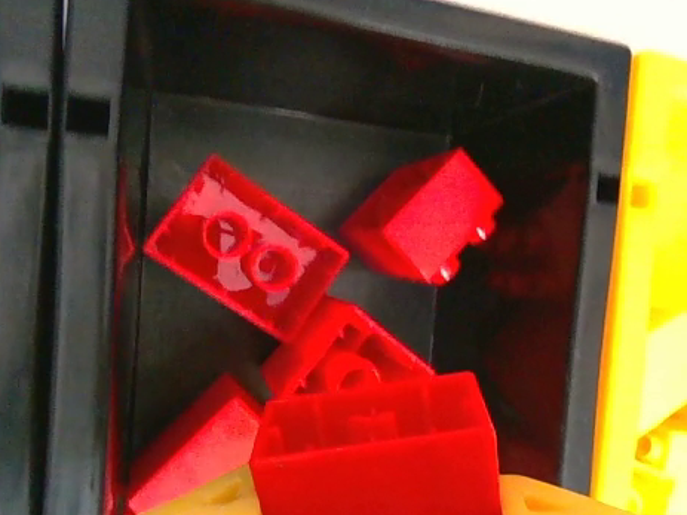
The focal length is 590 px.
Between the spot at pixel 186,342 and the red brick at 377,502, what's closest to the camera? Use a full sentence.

Depth-wise, of the spot at pixel 186,342 and the red brick at 377,502, the nearer is the red brick at 377,502.

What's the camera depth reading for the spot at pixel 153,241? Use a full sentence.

The spot at pixel 153,241 is at a depth of 15.7 cm.

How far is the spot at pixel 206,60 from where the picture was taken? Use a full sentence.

The estimated depth of the spot at pixel 206,60 from the camera is 14.8 cm.

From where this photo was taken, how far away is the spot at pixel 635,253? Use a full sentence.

Along the camera's viewing axis, the spot at pixel 635,253 is 13.7 cm out.

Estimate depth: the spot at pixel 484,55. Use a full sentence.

The scene depth at the spot at pixel 484,55 is 12.8 cm.

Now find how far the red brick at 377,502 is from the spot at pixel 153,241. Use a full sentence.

Going straight from the spot at pixel 153,241 to the red brick at 377,502 covers 10.7 cm.

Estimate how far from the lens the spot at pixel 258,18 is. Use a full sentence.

Seen from the camera, the spot at pixel 258,18 lies at a depth of 12.1 cm.

